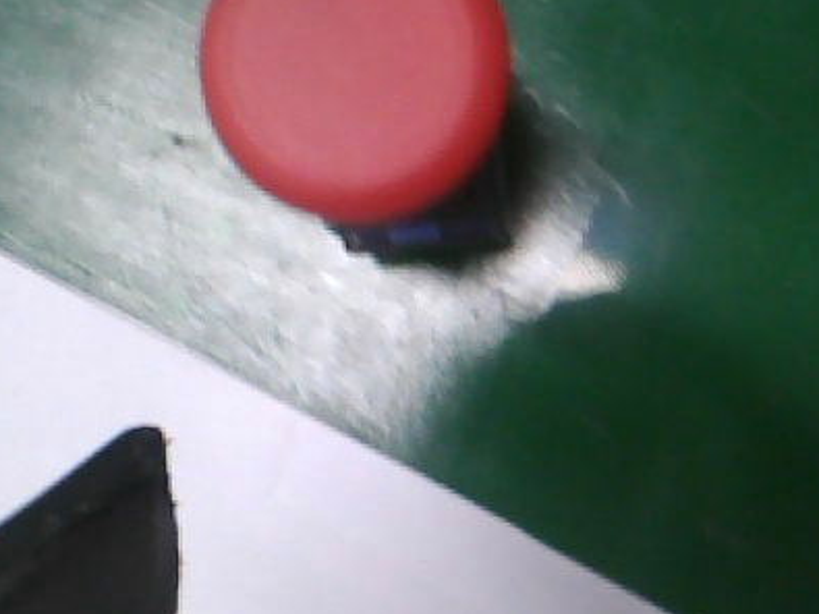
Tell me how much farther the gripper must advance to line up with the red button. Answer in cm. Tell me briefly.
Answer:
1.8 centimetres from the fingertips.
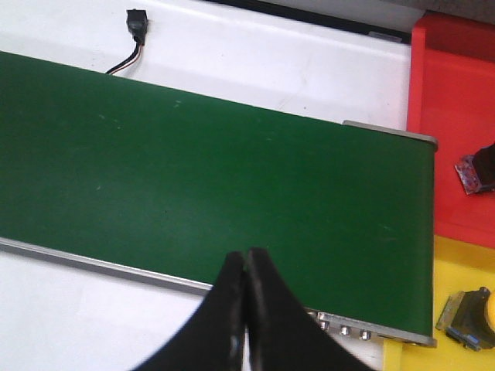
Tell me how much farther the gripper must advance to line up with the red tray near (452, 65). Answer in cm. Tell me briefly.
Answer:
35.0 centimetres from the fingertips.
